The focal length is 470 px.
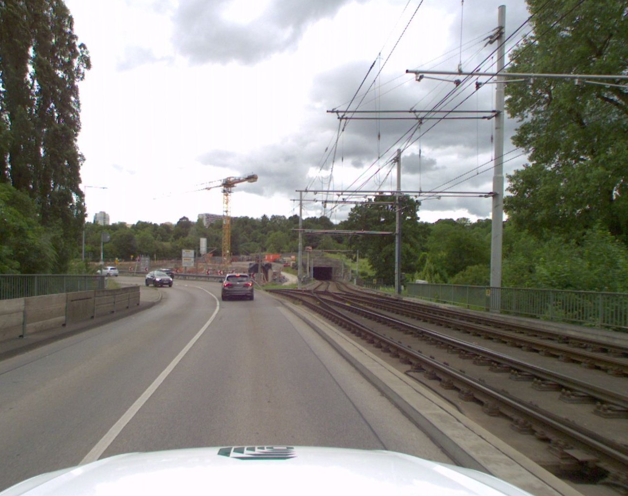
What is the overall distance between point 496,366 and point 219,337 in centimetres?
586

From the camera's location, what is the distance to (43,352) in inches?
323

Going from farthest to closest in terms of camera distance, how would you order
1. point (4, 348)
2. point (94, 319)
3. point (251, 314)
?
point (251, 314), point (94, 319), point (4, 348)

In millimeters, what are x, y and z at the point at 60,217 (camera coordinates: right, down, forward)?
(-13962, -1669, 23958)

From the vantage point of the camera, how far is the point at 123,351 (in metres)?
8.61

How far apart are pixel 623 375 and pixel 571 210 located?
28.4 meters

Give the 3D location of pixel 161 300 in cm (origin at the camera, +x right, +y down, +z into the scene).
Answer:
(-903, 301, 2611)

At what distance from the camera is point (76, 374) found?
6.57 meters

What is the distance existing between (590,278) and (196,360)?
17.8 metres

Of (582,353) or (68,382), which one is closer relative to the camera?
(68,382)

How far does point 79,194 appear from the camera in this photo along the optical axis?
26.5 m

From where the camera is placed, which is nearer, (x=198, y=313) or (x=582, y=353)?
(x=582, y=353)

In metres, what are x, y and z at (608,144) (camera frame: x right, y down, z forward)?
(19.53, -6.80, 35.21)

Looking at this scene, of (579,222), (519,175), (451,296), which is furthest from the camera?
(519,175)

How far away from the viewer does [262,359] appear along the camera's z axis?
7991mm

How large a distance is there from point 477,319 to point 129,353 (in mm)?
11688

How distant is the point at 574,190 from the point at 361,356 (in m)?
31.3

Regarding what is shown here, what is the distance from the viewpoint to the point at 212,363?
7709mm

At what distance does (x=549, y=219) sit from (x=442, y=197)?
59.2 feet

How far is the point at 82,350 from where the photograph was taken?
8.72m

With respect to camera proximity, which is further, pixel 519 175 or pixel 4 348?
pixel 519 175

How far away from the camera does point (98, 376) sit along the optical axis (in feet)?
21.3

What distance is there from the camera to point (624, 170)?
33386 millimetres
